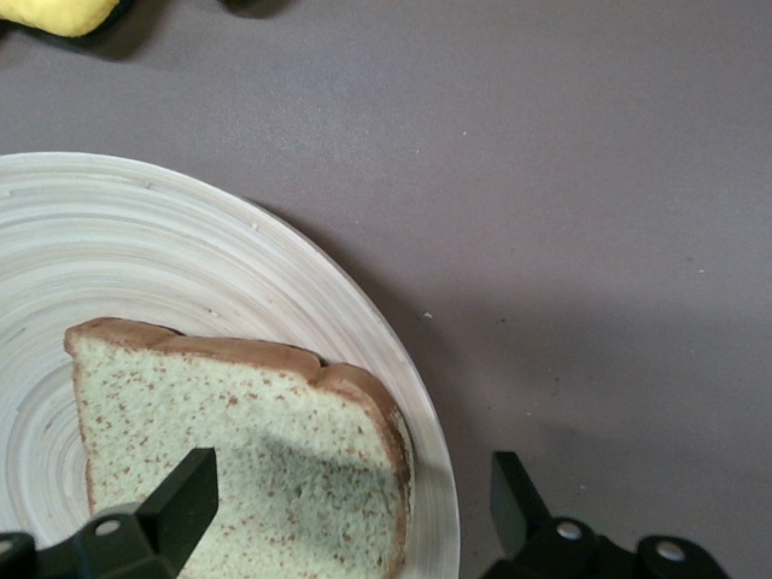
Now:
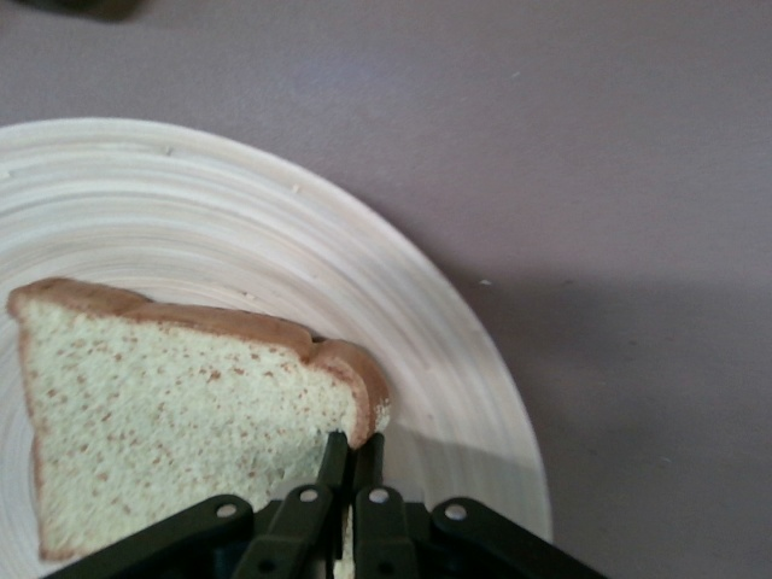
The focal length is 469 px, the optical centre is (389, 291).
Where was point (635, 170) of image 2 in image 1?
[566, 225]
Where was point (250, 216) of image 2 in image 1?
[216, 245]
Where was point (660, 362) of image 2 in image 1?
[581, 398]
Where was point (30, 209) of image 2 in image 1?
[26, 224]
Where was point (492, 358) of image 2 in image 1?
[416, 386]
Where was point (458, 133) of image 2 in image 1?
[412, 180]
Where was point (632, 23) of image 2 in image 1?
[569, 97]
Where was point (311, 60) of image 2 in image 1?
[286, 107]
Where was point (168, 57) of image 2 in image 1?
[161, 94]
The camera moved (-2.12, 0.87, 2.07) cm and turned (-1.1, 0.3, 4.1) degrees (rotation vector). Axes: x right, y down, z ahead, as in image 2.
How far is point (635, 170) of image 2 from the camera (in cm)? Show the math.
Match in image 1: (566, 225)
Lens distortion: small
Corrected for the turn = (566, 225) rotated by (1.1, -0.3, -4.1) degrees = (558, 204)
Shift in x = 558 - 635 = -77 px
Pixels from centre = 558 - 389 = 169 px
Depth = (focal length * move right - pixels from centre * move ahead) / shift = (469 * (-2.12) - 169 * 2.07) / (-77) = (-994.28 - 349.83) / (-77) = -1344.11 / (-77) = 17.5 cm
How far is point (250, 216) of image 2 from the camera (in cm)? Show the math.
Match in image 1: (216, 245)
Lens distortion: small
Corrected for the turn = (216, 245) rotated by (1.1, -0.3, -4.1) degrees = (210, 248)
Shift in x = 210 - 250 = -40 px
Pixels from centre = 210 - 389 = -179 px
Depth = (focal length * move right - pixels from centre * move ahead) / shift = (469 * (-2.12) - (-179) * 2.07) / (-40) = (-994.28 - (-370.53)) / (-40) = -623.75 / (-40) = 15.6 cm
